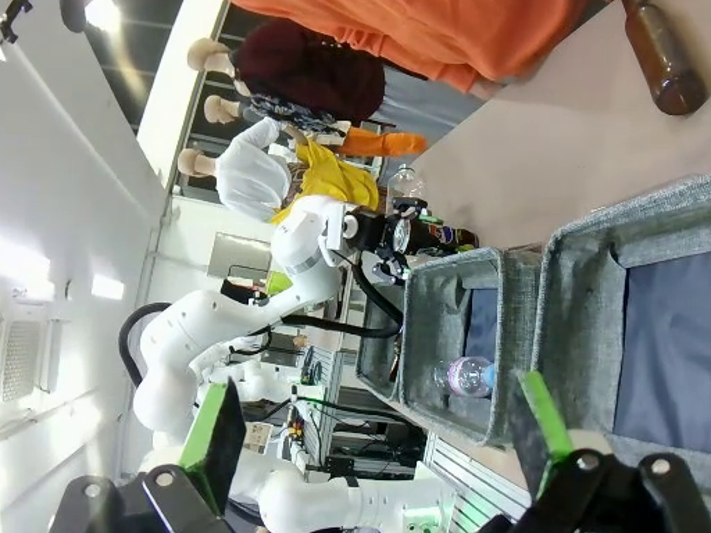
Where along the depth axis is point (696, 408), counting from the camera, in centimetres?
32.2 centimetres

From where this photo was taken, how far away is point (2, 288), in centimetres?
230.7 centimetres

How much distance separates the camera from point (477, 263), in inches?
25.1 inches

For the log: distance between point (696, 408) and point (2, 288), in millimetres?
2983 millimetres

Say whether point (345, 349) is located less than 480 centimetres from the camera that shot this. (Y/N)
Y

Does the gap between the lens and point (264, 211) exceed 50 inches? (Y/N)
Y

